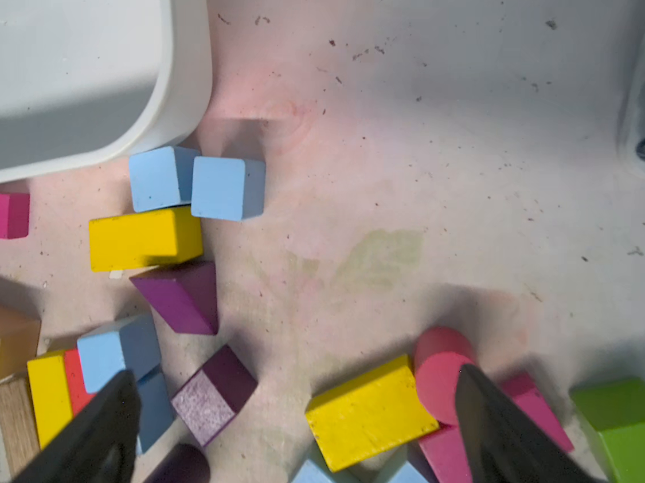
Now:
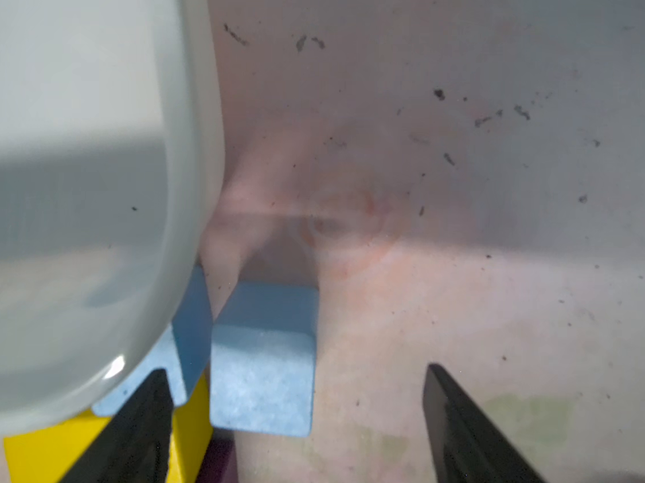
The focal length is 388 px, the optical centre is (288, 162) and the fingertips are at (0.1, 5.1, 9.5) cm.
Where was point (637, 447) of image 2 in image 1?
[468, 266]
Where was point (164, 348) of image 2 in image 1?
[169, 167]
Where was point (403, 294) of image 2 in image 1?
[314, 164]
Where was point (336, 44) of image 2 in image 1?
[276, 19]
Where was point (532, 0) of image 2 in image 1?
out of view
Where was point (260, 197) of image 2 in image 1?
[233, 108]
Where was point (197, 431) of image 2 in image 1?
[189, 235]
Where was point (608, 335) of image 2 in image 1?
[441, 187]
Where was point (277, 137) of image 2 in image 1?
[244, 73]
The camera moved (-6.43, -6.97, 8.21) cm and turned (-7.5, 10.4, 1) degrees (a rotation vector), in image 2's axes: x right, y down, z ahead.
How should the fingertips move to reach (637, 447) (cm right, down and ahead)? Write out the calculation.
In image 1: (468, 266)
Lens distortion: small
Without the rotation = (468, 266) rotated by (7.5, -10.4, -1) degrees = (386, 206)
Parallax in x = 386 - 637 = -251 px
Pixels from centre = 386 - 288 = 98 px
Depth = (focal length * move right - pixels from centre * move ahead) / parallax = (388 * (-6.43) - 98 * 8.21) / (-251) = (-2494.84 - 804.58) / (-251) = -3299.42 / (-251) = 13.1 cm
Right of the camera ~ 11.9 cm
Down from the camera ~ 9.0 cm
From the fingertips = (right, down, depth) - fingertips = (11.9, 9.0, 13.1) - (0.1, 5.1, 9.5) = (11.8, 3.9, 3.6) cm
Between the fingers? no
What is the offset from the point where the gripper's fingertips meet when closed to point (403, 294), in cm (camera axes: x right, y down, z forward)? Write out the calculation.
In image 1: (314, 164)
Lens distortion: small
Without the rotation = (314, 164) rotated by (7.5, -10.4, -1) degrees = (243, 113)
Parallax in y = 113 - 294 = -181 px
Pixels from centre = 113 - 162 = -49 px
Depth = (focal length * move down - pixels from centre * move ahead) / parallax = (388 * (-6.97) - (-49) * 8.21) / (-181) = (-2704.36 - (-402.29)) / (-181) = -2302.07 / (-181) = 12.7 cm
Right of the camera ~ 3.8 cm
Down from the camera ~ 4.0 cm
From the fingertips = (right, down, depth) - fingertips = (3.8, 4.0, 12.7) - (0.1, 5.1, 9.5) = (3.7, -1.1, 3.2) cm
Between the fingers? no
